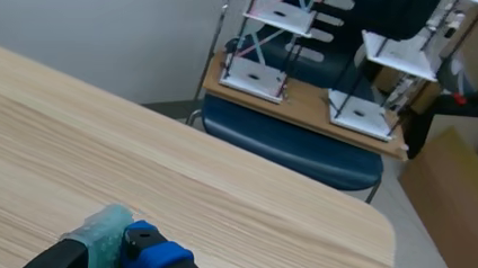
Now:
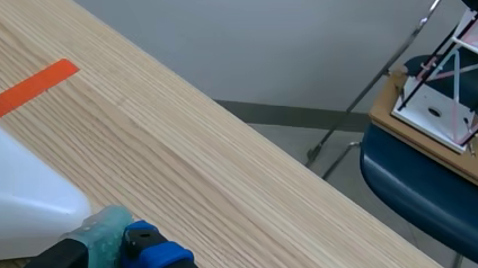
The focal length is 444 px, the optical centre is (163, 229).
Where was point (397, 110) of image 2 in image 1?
[223, 79]
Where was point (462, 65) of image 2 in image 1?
[262, 37]
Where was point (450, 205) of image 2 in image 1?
[279, 143]
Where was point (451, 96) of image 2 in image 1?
[258, 61]
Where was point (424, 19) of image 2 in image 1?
[225, 6]
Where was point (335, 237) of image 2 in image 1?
[153, 139]
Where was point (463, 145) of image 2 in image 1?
[279, 97]
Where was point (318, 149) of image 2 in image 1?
hidden
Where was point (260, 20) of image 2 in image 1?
[100, 29]
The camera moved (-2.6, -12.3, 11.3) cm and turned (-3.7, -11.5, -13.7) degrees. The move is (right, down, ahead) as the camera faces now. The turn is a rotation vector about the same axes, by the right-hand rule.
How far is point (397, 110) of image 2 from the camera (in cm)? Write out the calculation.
In image 1: (223, 79)
Lens distortion: small
Corrected for the turn = (223, 79) rotated by (3.7, 11.5, 13.7) degrees = (361, 68)
Shift in y = 68 - 110 = -42 px
Pixels from centre = 68 - 229 = -161 px
Depth = (focal length × move down - pixels from centre × move ahead) / shift = (444 × (-12.3) - (-161) × 11.3) / (-42) = (-5461.2 - (-1819.3)) / (-42) = -3641.9 / (-42) = 86.7 cm
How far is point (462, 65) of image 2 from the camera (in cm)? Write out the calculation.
In image 1: (262, 37)
Lens distortion: too large to triangulate
Depth ≈ 84.6 cm
